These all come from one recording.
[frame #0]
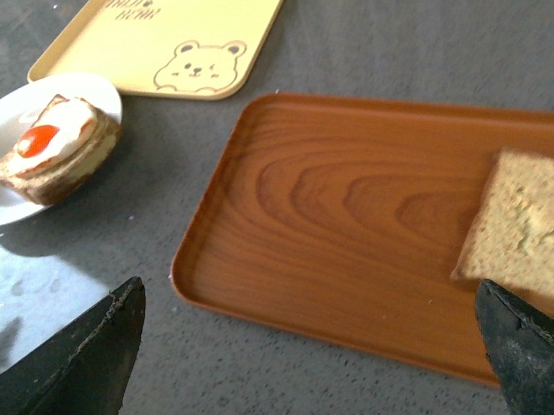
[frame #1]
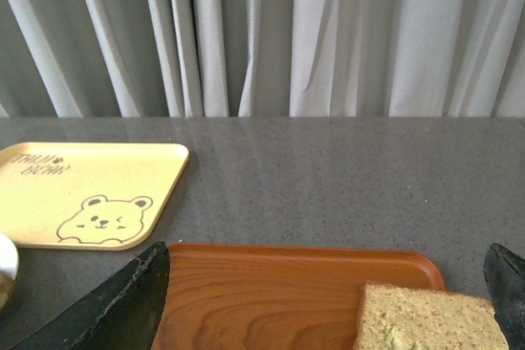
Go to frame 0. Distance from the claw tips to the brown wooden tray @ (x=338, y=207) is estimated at twenty-three centimetres.
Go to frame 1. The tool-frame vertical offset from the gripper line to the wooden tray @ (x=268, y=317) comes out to twenty-three centimetres down.
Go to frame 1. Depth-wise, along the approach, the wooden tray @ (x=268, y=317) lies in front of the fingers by sixteen centimetres.
